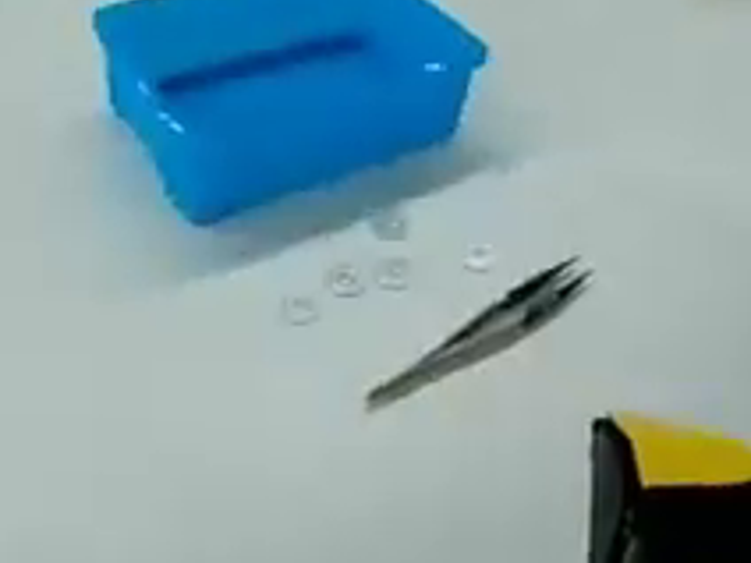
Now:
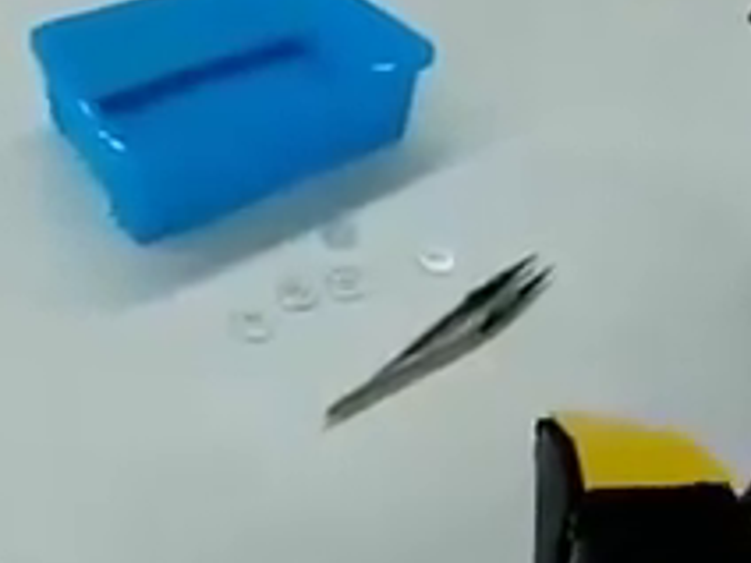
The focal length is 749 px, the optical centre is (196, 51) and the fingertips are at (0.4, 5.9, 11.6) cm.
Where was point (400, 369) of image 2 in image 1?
[441, 359]
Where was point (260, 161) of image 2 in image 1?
[314, 150]
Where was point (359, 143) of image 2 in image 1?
[412, 137]
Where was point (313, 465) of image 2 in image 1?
[354, 450]
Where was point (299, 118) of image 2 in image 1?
[353, 111]
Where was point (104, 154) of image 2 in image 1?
[163, 135]
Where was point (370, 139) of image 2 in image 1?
[423, 134]
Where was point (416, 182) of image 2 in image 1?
[465, 179]
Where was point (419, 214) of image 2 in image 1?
[466, 210]
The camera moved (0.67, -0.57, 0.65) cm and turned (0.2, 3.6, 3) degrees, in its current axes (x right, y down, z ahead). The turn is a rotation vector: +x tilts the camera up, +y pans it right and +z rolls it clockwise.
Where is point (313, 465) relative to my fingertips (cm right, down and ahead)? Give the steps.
Match in image 1: (354, 450)
Lens distortion: too large to triangulate
Depth ≈ 23.0 cm
Right of the camera ≈ 4.1 cm
Down from the camera ≈ 14.4 cm
Offset = (right, down, depth) − fingertips = (4.1, 14.4, 23.0) − (0.4, 5.9, 11.6) = (3.7, 8.5, 11.4) cm
Is that point where the fingertips would close? no
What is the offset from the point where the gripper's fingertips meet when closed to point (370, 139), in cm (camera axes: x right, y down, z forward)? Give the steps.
Match in image 1: (423, 134)
Lens distortion: too large to triangulate
Depth ≈ 36.7 cm
Right of the camera ≈ 8.7 cm
Down from the camera ≈ 4.4 cm
Offset = (right, down, depth) − fingertips = (8.7, 4.4, 36.7) − (0.4, 5.9, 11.6) = (8.3, -1.5, 25.1) cm
Is that point where the fingertips would close? no
